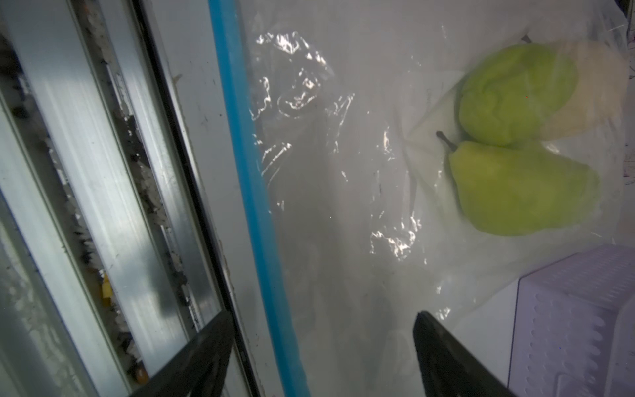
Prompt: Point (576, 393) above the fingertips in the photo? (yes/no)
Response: No

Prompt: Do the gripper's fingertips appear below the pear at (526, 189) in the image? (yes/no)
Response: Yes

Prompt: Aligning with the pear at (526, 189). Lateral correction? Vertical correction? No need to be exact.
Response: 15 cm right; 2 cm up

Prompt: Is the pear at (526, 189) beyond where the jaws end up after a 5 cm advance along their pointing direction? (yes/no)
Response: Yes

